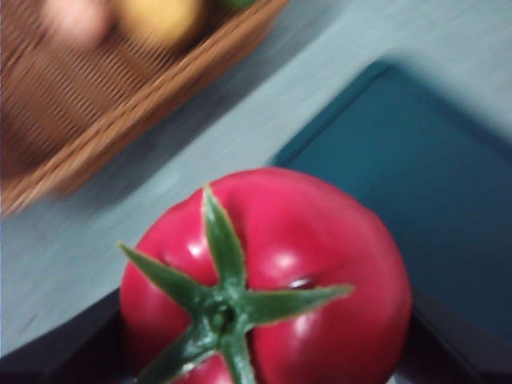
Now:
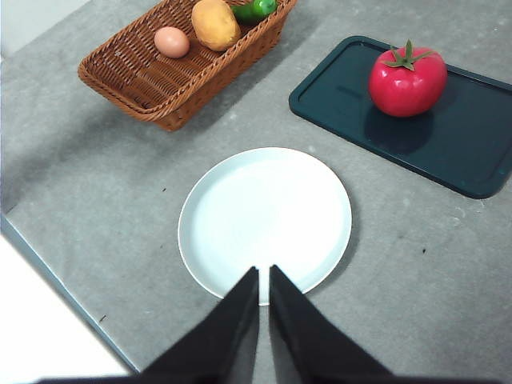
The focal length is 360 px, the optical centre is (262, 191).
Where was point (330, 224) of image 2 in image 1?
out of view
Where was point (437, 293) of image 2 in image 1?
out of view
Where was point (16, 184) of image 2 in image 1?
out of view
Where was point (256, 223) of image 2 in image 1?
out of view
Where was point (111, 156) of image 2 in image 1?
out of view
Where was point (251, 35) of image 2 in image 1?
[208, 51]
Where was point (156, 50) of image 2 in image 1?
[50, 28]
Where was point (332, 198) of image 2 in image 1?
out of view
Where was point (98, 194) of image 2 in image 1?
out of view
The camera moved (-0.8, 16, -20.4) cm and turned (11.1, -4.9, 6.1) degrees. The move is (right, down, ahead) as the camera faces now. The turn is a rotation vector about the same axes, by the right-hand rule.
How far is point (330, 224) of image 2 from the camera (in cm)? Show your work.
Match in image 1: out of view, so can't triangulate
Depth ≈ 37.8 cm
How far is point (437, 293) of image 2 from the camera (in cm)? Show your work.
Match in image 1: out of view, so can't triangulate
Depth ≈ 33.0 cm
